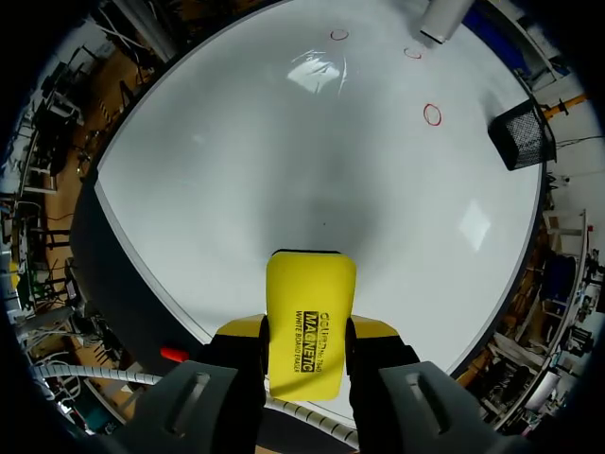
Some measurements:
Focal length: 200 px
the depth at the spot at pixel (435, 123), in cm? 16.8 cm
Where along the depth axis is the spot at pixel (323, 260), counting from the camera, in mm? 98 mm
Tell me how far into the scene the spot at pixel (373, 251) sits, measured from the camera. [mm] 169 mm
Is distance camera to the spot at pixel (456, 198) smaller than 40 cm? yes
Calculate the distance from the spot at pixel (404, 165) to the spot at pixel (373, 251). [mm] 87 mm
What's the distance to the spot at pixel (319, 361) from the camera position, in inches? 3.6 in
